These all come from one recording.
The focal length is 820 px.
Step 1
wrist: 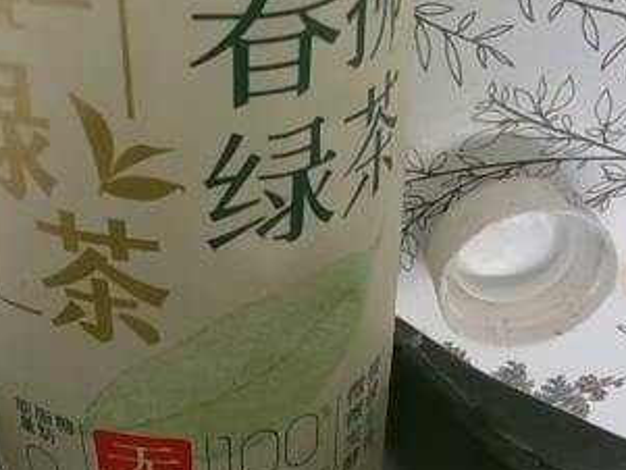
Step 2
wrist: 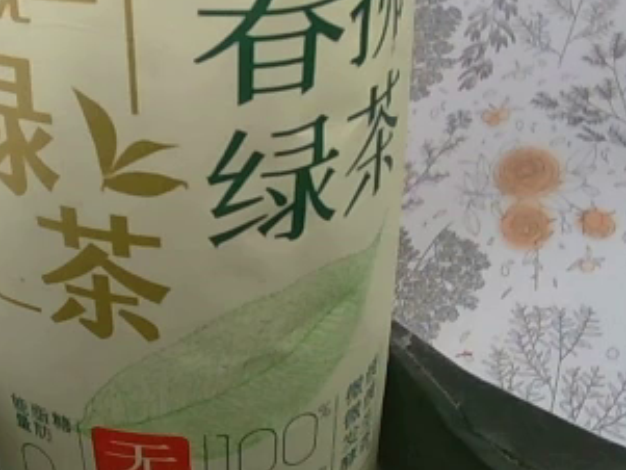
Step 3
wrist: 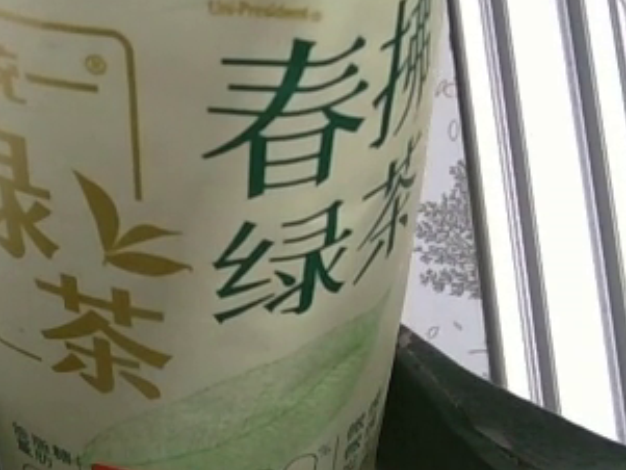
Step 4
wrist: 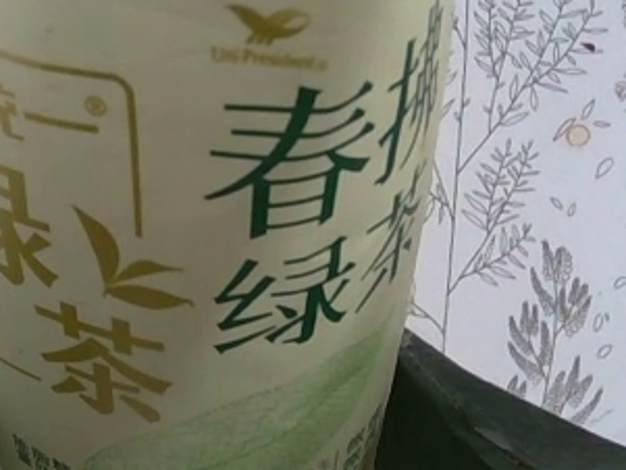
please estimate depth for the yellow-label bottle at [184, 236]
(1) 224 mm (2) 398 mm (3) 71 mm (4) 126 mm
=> 3
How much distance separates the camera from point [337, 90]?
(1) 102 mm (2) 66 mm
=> 2
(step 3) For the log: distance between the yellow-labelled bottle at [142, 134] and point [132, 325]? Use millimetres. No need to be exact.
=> 22 mm
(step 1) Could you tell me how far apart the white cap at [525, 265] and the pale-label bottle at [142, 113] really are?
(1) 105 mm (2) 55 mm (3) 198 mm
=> 1
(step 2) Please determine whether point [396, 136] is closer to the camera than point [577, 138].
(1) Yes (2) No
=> 1
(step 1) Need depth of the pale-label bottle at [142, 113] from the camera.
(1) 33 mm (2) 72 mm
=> 2
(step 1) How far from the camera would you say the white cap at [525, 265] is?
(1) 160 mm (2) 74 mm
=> 1
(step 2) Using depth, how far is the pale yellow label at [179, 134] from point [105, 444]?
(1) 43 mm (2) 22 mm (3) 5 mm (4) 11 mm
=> 1
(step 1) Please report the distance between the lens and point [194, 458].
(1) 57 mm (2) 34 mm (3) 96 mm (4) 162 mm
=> 3
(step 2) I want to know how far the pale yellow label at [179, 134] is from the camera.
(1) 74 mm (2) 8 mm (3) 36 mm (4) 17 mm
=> 1
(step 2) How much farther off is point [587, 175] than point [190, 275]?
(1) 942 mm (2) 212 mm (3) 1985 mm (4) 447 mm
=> 4
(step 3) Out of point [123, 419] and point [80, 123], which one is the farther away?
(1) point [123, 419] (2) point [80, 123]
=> 1
